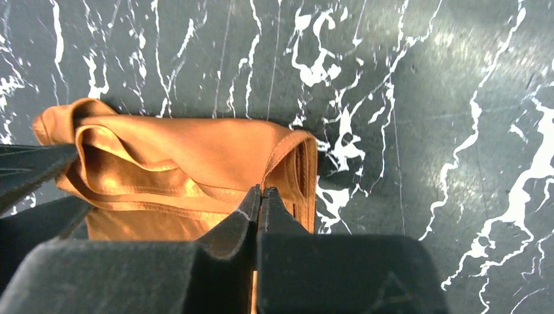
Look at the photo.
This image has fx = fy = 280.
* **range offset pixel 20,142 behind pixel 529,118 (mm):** 172
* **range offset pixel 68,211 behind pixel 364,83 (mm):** 93
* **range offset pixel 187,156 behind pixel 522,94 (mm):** 44
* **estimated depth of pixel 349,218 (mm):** 193
